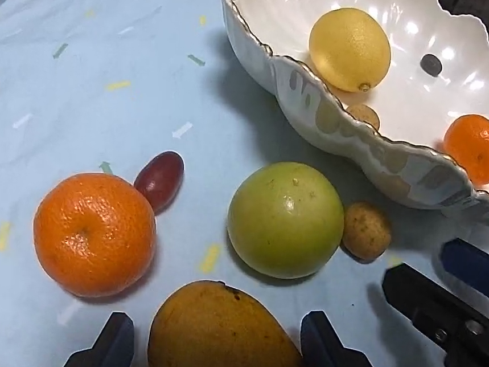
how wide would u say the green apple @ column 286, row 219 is I'd estimate 4.5 cm.
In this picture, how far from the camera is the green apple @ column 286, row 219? It's 12.2 cm away.
